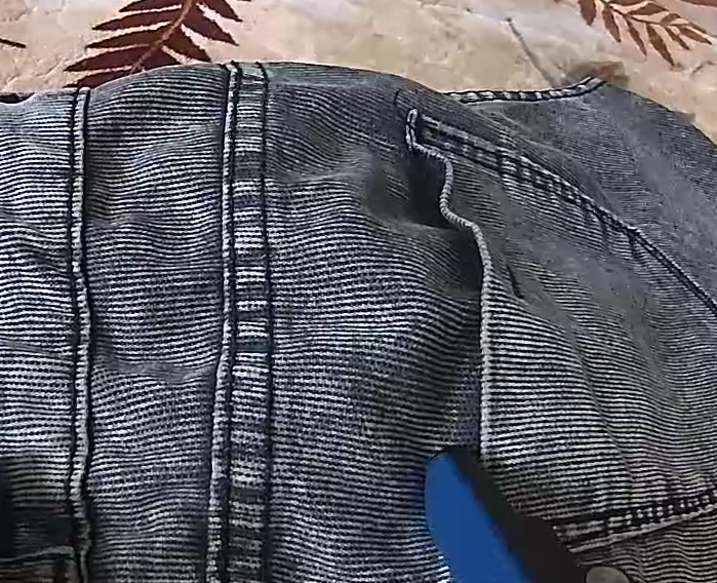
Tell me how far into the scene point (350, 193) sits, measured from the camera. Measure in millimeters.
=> 139
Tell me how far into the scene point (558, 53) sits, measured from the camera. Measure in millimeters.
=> 303
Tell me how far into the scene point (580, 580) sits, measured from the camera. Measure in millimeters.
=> 77
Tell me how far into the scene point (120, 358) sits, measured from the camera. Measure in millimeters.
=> 113
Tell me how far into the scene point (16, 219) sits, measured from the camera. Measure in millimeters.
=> 121
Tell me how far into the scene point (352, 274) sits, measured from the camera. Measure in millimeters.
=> 126
